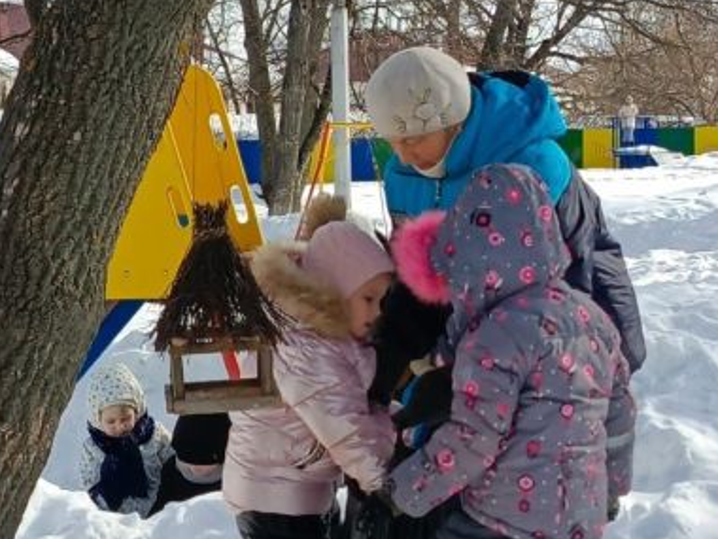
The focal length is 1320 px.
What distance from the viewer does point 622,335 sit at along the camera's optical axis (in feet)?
11.0

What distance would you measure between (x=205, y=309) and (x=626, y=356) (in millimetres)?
1083

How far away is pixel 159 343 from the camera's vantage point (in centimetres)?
317

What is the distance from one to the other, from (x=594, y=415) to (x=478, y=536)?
0.38m

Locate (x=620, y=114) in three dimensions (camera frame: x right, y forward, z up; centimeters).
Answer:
(703, 3538, 416)

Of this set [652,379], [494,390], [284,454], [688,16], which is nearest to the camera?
[494,390]

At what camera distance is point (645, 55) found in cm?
1692

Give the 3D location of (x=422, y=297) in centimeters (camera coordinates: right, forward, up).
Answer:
(15, 307, -7)

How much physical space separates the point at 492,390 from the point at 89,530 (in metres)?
2.52

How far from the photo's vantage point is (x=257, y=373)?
3.26 meters

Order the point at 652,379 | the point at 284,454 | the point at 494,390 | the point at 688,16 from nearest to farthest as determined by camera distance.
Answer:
the point at 494,390 → the point at 284,454 → the point at 652,379 → the point at 688,16

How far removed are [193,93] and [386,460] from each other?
3159 millimetres

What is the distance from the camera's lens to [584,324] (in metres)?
2.94

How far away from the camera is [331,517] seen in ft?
11.6

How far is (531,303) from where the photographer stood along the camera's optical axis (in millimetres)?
2871

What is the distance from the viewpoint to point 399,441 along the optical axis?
3101mm

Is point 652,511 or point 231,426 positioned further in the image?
point 652,511

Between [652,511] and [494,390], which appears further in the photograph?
[652,511]

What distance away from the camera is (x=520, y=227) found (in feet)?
9.47

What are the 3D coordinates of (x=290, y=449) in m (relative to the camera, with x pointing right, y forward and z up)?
(-0.17, 3.34, -0.45)

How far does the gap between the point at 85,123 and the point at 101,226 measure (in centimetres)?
25

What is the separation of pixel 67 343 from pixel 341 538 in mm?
871

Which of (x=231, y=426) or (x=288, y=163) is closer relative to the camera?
(x=231, y=426)
